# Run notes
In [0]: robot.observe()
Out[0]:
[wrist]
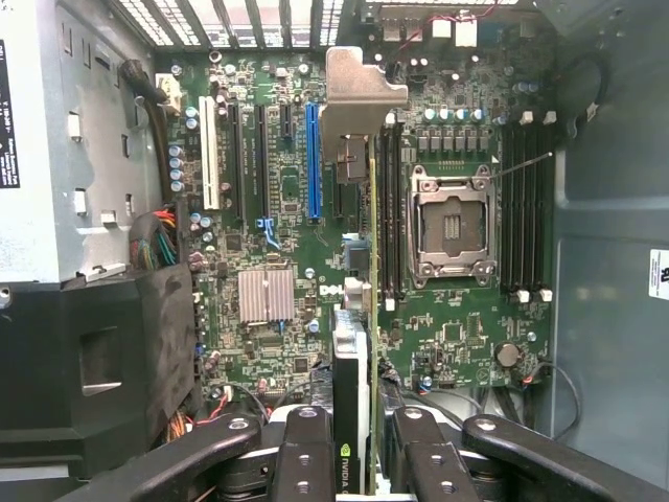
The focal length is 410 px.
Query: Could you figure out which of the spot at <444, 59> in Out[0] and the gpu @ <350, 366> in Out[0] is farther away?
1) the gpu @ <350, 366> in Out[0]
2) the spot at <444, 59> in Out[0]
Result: 2
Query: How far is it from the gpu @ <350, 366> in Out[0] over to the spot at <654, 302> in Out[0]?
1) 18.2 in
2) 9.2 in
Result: 2
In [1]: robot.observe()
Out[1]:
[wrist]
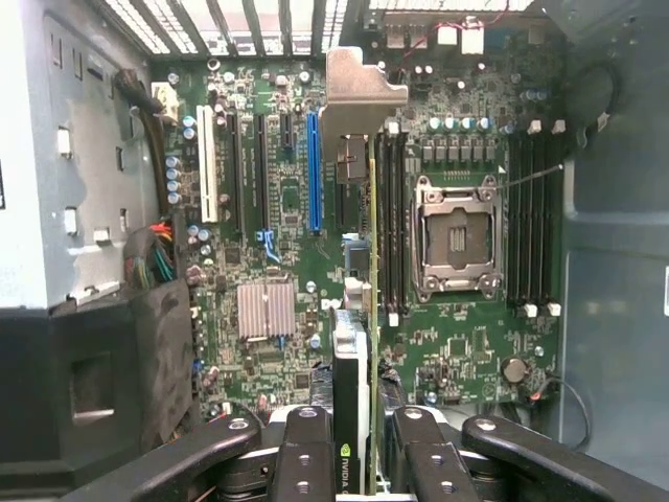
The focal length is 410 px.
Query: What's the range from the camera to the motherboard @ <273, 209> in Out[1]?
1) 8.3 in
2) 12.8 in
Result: 2
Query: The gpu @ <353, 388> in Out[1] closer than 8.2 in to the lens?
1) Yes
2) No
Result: 1
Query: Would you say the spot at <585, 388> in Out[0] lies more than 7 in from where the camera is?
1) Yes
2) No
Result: 1
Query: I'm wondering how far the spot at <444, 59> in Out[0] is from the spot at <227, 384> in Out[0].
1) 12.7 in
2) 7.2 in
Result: 1
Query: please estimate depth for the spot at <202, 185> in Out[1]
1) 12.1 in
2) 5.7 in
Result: 1
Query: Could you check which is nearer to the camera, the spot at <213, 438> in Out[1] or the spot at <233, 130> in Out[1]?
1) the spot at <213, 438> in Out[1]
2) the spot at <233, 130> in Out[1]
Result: 1
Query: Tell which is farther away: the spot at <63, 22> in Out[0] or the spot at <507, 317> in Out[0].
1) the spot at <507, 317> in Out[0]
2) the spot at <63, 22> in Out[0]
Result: 1
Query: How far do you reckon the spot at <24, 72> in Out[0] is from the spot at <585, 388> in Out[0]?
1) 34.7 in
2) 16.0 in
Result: 2
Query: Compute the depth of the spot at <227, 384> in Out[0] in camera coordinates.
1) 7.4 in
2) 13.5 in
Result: 2
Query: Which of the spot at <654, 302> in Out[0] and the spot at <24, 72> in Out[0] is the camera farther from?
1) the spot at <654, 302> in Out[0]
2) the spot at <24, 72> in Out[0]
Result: 1
